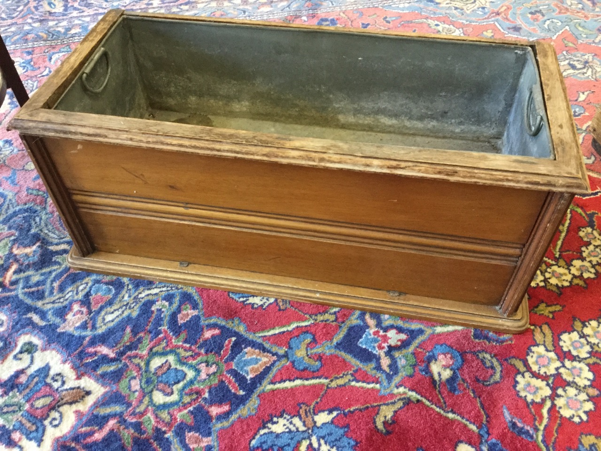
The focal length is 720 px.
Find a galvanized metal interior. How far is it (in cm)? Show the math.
Location: (318, 85)
Opposite edges: (87, 67), (541, 103)
Size in pixels = sqrt((541 - 87)^2 + (103 - 67)^2) = 455 px
Actual size ≈ 75.3 cm
Distance from the camera = focal length * actual size / size in pixels = 720 * 75.3 / 455 = 119.2 cm
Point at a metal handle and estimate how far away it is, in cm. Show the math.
Location: (532, 117)
Opposite edges: (530, 91), (535, 136)
Size in pixels = sqrt((535 - 530)^2 + (136 - 91)^2) = 45 px
Actual size ≈ 6.2 cm
Distance from the camera = focal length * actual size / size in pixels = 720 * 6.2 / 45 = 99.2 cm
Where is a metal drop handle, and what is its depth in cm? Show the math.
Location: (92, 66)
Opposite edges: (90, 91), (103, 47)
Size in pixels = sqrt((103 - 90)^2 + (91 - 47)^2) = 46 px
Actual size ≈ 6.7 cm
Distance from the camera = focal length * actual size / size in pixels = 720 * 6.7 / 46 = 104.9 cm
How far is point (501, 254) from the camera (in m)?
0.970
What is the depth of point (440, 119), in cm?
120.2
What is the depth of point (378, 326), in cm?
106.6
